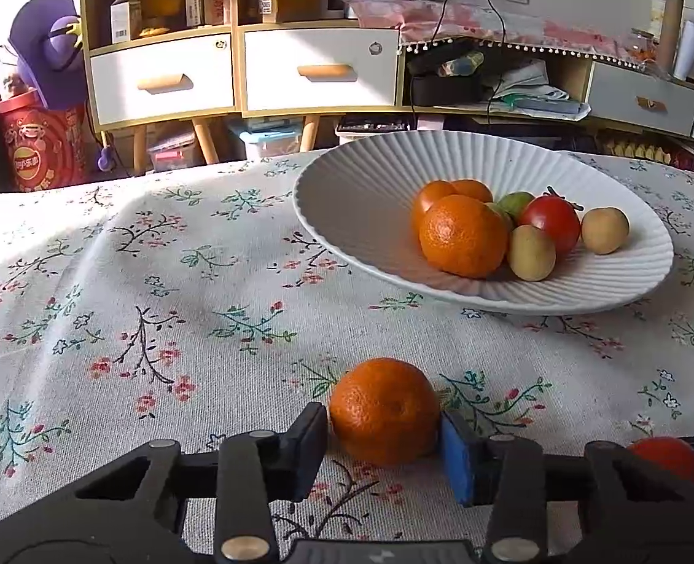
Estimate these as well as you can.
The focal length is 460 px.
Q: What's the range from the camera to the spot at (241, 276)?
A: 237 mm
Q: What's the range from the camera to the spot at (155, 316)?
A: 198 mm
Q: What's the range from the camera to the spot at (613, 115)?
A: 1065 mm
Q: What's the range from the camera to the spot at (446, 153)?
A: 302 mm
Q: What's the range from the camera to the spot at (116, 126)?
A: 974 mm
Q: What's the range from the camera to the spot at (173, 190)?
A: 318 mm
